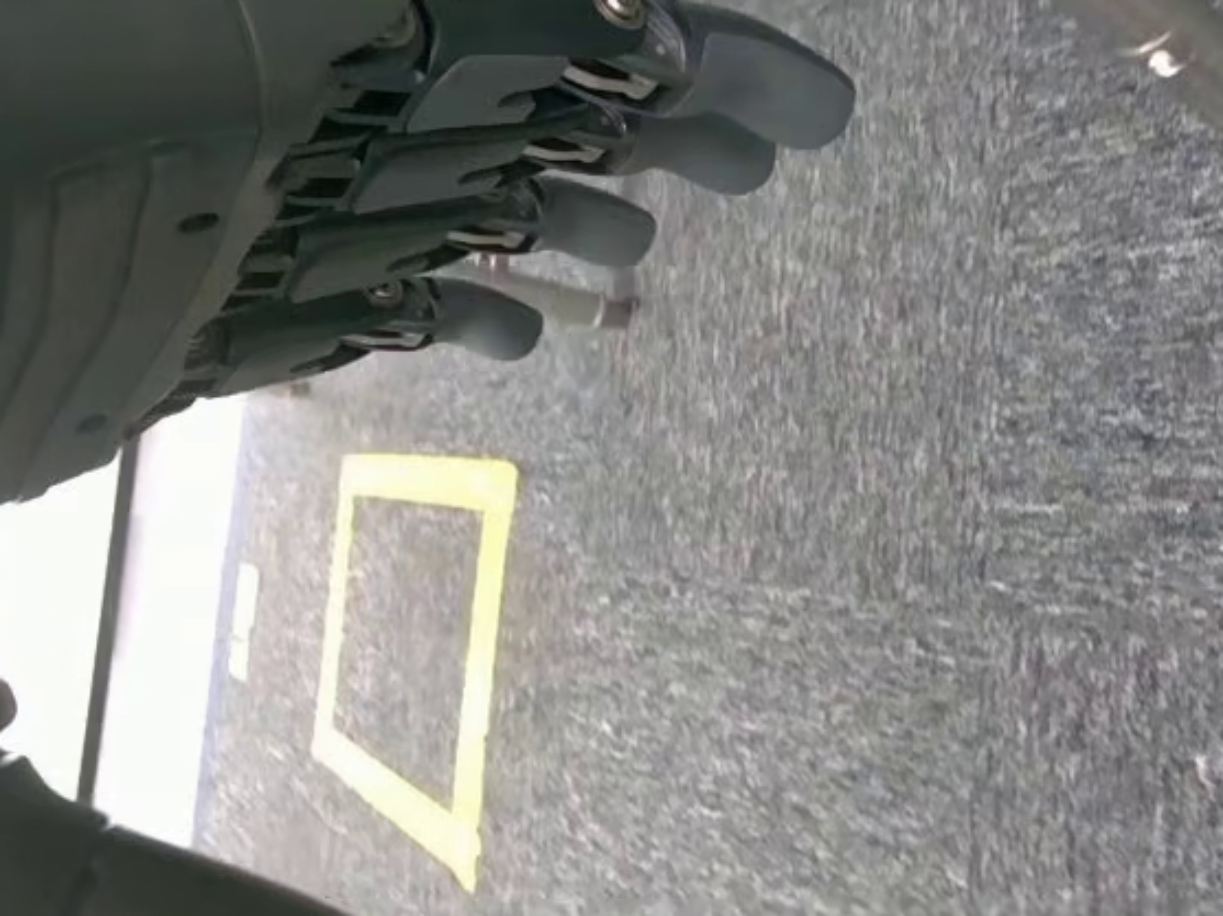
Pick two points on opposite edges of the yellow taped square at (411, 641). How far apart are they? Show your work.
Real size ≈ 45.8 cm
Edges: (393, 823), (431, 458)
Size in pixels = sqrt((431 - 393)^2 + (823 - 458)^2) = 367 px
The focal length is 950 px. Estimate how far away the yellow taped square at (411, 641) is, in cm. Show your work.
Depth = focal length * real size / size in pixels = 950 * 45.8 / 367 = 118.6 cm
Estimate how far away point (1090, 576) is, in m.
0.556
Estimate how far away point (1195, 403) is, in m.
0.520
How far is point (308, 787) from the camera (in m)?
1.385
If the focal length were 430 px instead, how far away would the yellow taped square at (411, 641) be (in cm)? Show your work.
Depth = focal length * real size / size in pixels = 430 * 45.8 / 367 = 53.7 cm
